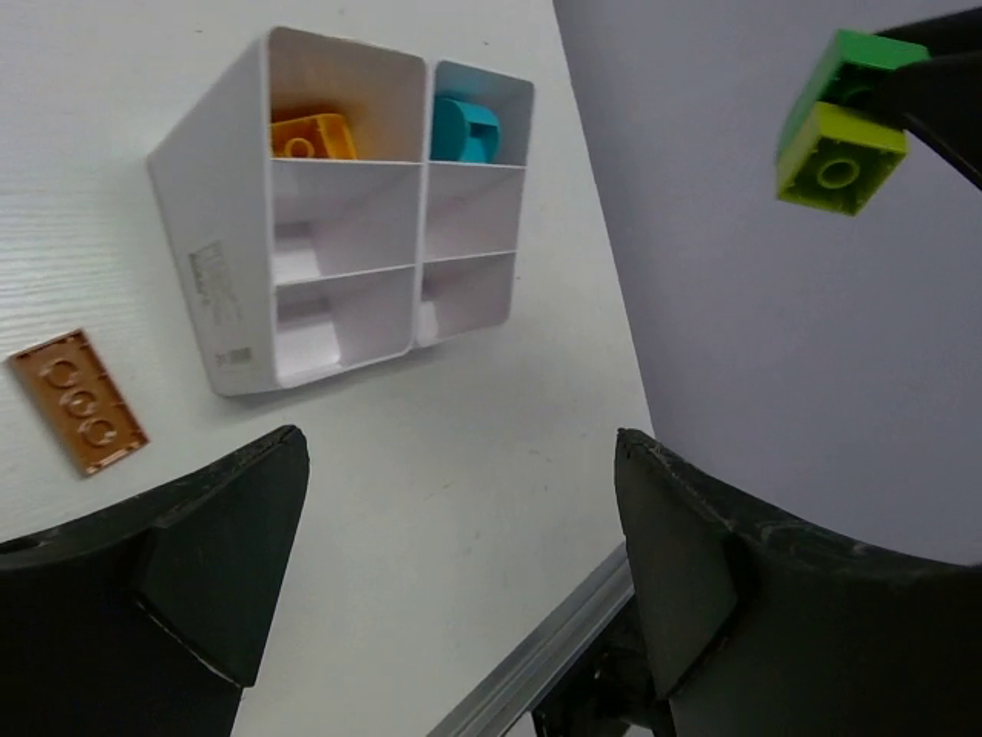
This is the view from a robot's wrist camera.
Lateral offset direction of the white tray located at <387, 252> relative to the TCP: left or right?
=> left
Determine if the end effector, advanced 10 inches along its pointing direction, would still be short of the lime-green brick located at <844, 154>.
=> No.
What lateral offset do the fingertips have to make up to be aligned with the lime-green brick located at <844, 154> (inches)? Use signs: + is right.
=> 5.4
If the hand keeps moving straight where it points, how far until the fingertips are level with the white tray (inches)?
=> 7.8
